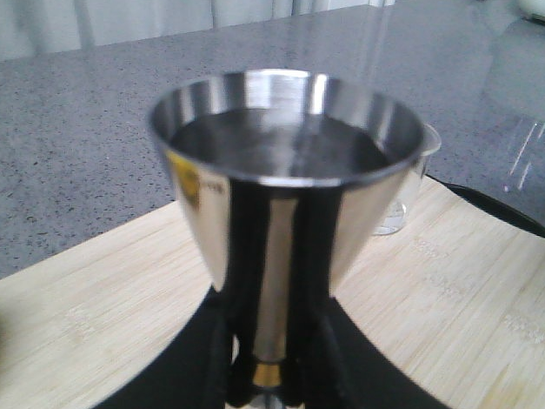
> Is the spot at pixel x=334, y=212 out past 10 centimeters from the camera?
no
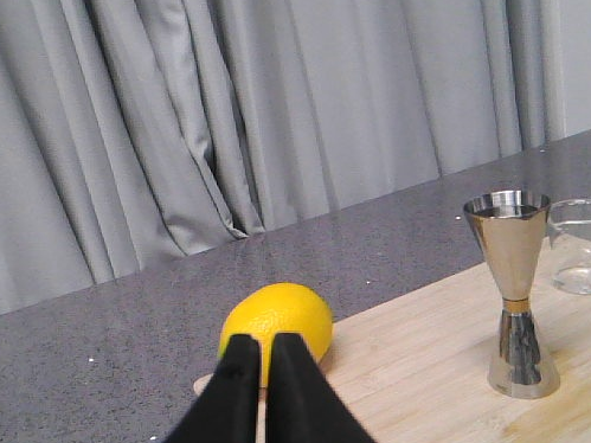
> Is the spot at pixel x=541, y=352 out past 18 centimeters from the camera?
yes
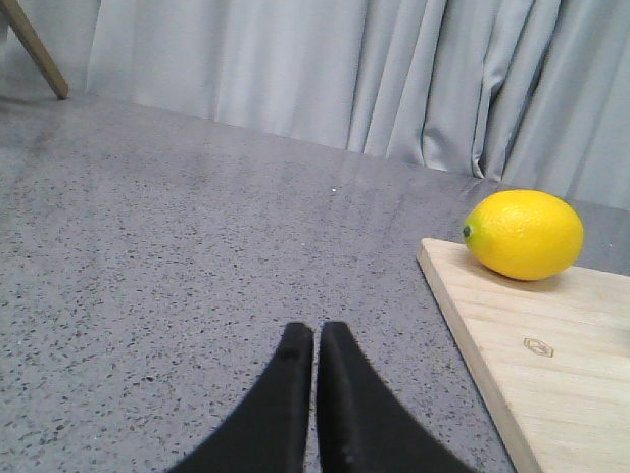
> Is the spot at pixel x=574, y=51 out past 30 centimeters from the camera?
yes
